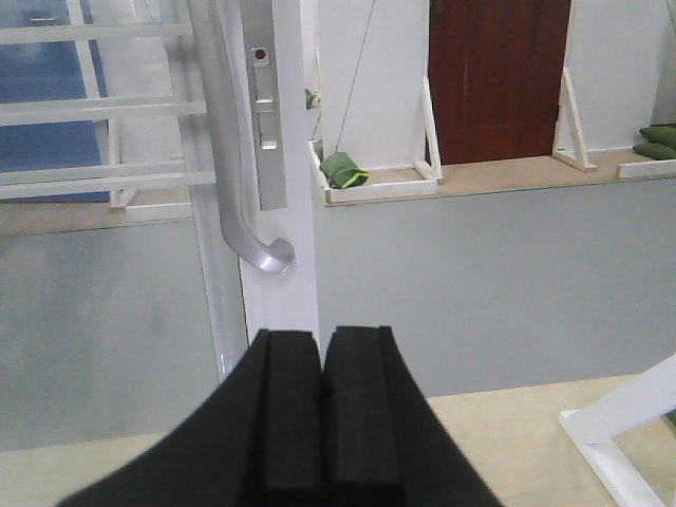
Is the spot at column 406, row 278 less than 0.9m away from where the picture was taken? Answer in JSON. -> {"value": false}
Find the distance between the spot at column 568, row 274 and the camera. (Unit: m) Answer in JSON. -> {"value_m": 2.0}
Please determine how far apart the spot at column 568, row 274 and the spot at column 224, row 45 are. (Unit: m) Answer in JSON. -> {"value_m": 1.9}
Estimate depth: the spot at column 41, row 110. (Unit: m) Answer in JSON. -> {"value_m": 0.5}
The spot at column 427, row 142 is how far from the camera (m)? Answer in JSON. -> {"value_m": 3.2}
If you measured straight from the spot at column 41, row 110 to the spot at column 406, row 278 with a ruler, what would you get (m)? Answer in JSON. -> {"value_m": 1.7}
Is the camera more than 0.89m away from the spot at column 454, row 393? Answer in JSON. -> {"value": true}
